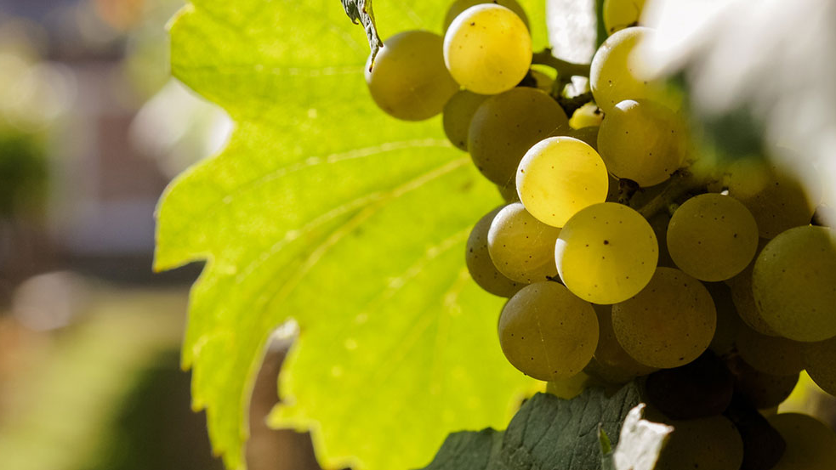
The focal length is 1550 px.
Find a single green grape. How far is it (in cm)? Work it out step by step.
Position in the image: (806, 282)
Endpoints: (799, 226), (816, 339)
Apparent span = sqrt((816 - 799)**2 + (339 - 226)**2) = 114 px
True span ~ 1.5 cm
Distance = focal length * true span / apparent span = 1550 * 1.5 / 114 = 20.4 cm
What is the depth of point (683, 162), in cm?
21.5
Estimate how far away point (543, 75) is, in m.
0.252
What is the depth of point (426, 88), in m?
0.252
